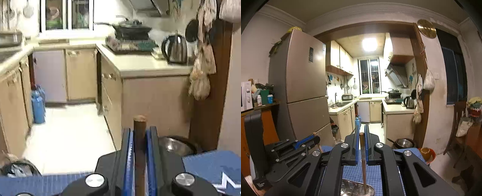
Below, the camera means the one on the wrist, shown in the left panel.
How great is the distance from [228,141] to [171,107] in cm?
46.2

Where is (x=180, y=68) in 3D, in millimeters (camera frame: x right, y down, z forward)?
(395, -191, 1472)

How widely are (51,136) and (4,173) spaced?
96.9 centimetres

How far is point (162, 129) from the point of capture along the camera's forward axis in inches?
63.80

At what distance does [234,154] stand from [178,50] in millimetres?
1057

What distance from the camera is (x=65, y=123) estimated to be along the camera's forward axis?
250.7 centimetres

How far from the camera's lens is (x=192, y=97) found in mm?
1563

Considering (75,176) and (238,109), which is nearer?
(75,176)

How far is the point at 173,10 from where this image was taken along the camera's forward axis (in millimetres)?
1831

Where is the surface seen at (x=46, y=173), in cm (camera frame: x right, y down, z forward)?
(-57.8, 58.9, 165.9)

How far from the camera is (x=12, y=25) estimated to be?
111.45 inches

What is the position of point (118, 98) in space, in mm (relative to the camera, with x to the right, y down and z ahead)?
(-13, 0, 1584)

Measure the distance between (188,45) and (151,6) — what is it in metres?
0.771

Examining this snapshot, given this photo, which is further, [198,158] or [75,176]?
[198,158]

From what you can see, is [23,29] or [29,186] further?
[23,29]

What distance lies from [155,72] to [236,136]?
0.723 m

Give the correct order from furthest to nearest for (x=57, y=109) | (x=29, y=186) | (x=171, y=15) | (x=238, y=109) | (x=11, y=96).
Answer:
1. (x=57, y=109)
2. (x=171, y=15)
3. (x=11, y=96)
4. (x=238, y=109)
5. (x=29, y=186)

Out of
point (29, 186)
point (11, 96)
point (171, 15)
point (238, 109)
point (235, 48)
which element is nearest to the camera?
point (29, 186)

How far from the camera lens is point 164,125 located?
1.610m

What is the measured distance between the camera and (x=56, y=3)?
3026 millimetres

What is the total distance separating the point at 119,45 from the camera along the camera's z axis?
6.401 ft

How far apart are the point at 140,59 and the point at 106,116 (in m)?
0.846

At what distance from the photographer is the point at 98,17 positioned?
317.6cm
